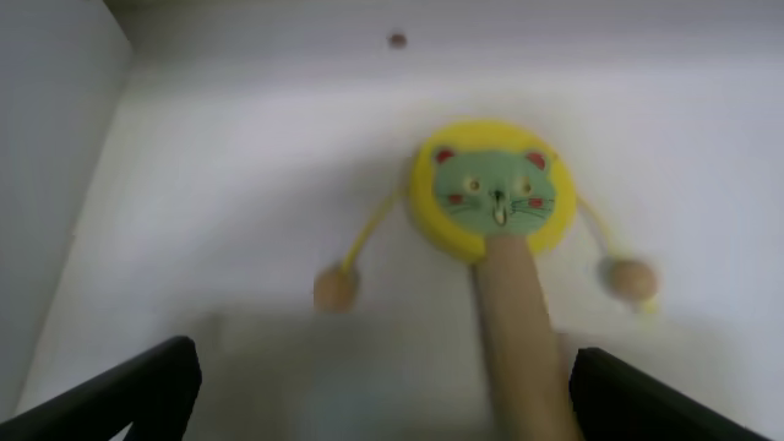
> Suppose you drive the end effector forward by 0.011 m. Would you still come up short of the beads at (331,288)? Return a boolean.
True
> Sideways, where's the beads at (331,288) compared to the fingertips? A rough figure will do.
Left: 0.02 m.
